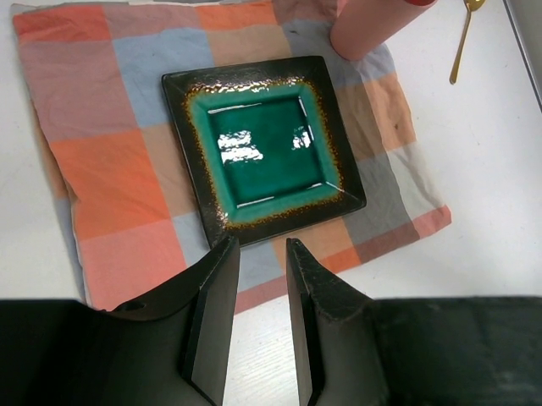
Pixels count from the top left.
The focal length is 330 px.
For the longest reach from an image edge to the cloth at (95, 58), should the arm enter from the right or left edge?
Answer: Right
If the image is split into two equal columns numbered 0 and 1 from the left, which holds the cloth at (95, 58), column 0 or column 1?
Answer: Column 0
